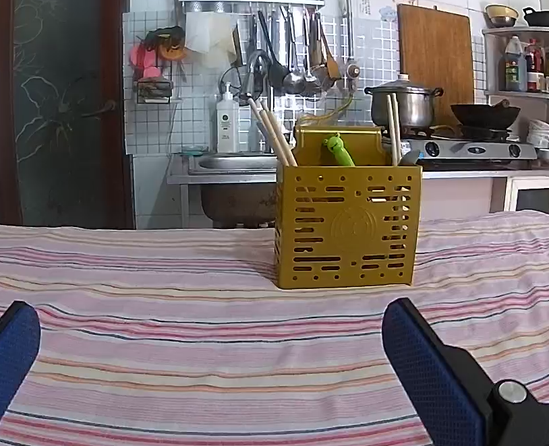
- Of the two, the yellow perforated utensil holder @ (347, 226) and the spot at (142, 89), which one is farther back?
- the spot at (142, 89)
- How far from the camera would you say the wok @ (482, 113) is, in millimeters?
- approx. 1474 mm
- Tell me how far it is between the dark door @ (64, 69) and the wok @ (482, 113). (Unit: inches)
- approx. 67.6 in
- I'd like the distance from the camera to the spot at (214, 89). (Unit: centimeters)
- approx. 160.2 cm
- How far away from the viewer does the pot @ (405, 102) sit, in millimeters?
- approx. 1371 mm
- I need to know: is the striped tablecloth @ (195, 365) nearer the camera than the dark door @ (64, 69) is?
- yes
